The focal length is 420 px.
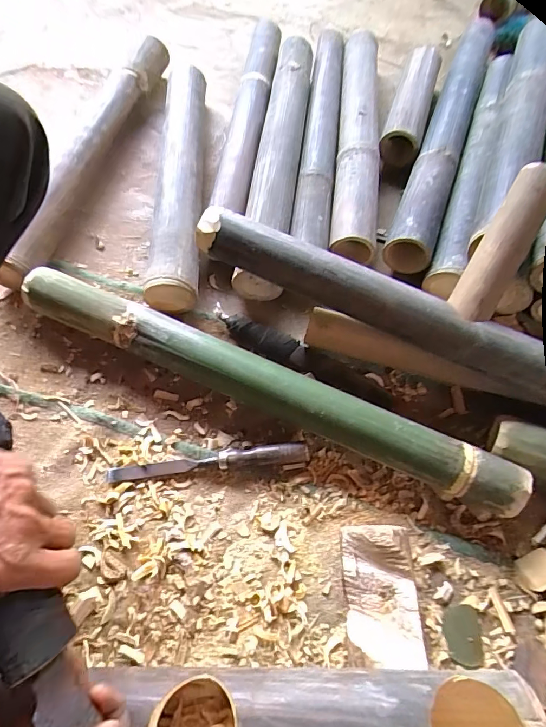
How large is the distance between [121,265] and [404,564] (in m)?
0.56

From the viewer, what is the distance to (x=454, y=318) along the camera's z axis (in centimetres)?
48.4

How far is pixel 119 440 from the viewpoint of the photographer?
20.96 inches

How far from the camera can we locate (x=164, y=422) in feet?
1.80

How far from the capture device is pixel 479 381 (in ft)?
1.76

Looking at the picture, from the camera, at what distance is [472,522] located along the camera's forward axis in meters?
0.49

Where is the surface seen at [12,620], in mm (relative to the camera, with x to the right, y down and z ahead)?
(-165, 163, 268)

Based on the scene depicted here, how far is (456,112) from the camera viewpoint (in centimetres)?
75.3

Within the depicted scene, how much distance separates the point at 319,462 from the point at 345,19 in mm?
1089

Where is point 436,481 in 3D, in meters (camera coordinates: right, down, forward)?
(0.184, 0.133, 0.475)

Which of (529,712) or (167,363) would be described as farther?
(167,363)

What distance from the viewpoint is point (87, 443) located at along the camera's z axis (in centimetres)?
52.7

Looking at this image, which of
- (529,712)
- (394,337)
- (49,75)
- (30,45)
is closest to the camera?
(529,712)

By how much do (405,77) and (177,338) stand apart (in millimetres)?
718

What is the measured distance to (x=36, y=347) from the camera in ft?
1.94

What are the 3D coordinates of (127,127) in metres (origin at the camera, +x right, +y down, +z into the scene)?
(-0.269, -0.436, 0.779)

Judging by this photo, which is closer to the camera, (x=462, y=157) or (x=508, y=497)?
(x=508, y=497)

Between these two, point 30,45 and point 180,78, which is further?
point 30,45

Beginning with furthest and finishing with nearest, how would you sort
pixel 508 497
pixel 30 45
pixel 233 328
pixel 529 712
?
pixel 30 45
pixel 233 328
pixel 508 497
pixel 529 712

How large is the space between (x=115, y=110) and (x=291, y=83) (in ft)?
1.06

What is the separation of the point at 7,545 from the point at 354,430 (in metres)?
0.35

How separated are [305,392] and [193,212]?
34.2 centimetres

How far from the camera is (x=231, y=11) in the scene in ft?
3.41
